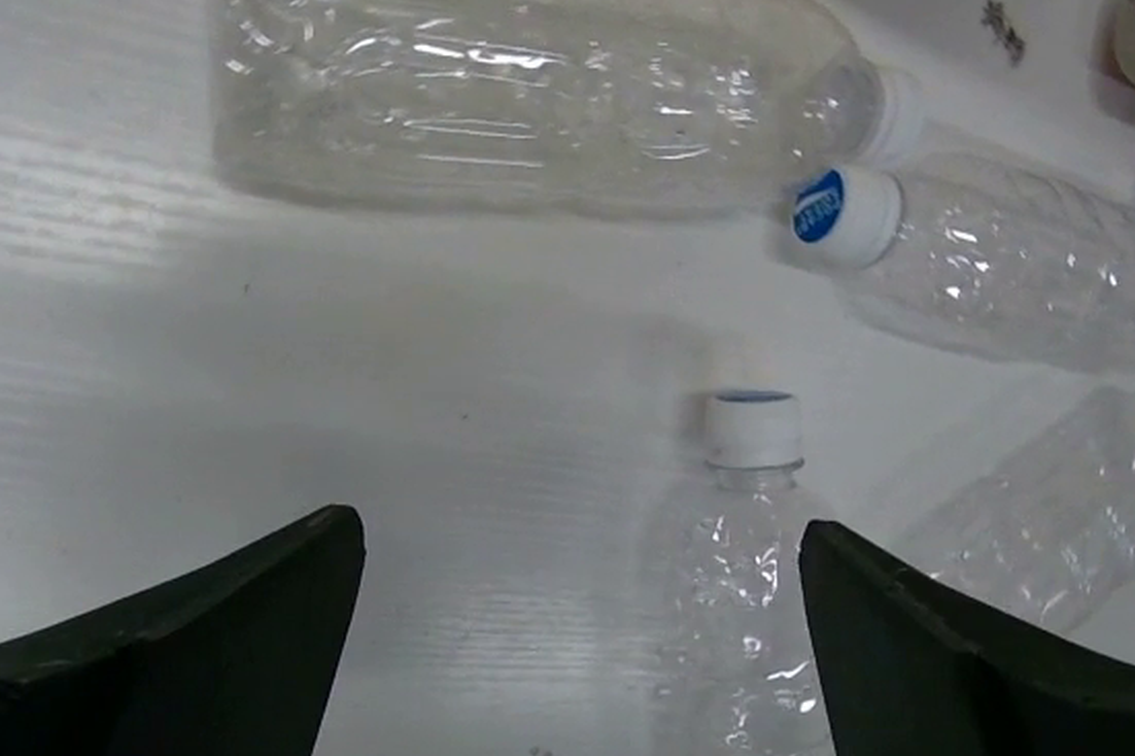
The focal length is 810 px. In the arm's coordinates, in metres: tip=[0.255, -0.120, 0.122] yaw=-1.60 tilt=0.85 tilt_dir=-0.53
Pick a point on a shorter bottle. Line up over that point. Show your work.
Shorter bottle: at (1043, 536)
Where the gripper would land: (417, 441)
Error right in the image ≈ 0.307 m
Error up in the image ≈ -0.068 m
Image right, in the arm's axes = (cos(yaw), sin(yaw)) = (cos(-1.60), sin(-1.60)) = (-0.029, -1.000)
Image up, in the arm's axes = (-sin(yaw), cos(yaw)) = (1.000, -0.029)
Move = error right · image right + error up · image up = 0.307 · (-0.029, -1.000) + (-0.068) · (1.000, -0.029) = (-0.077, -0.305) m
Goal = tip + move = (0.255, -0.120) + (-0.077, -0.305) = (0.178, -0.425) m
Length of the move = √((-0.077)² + (-0.305)²) = 0.315 m
Lined up already (within 0.02 m)? 0.315 ≥ 0.02, so no
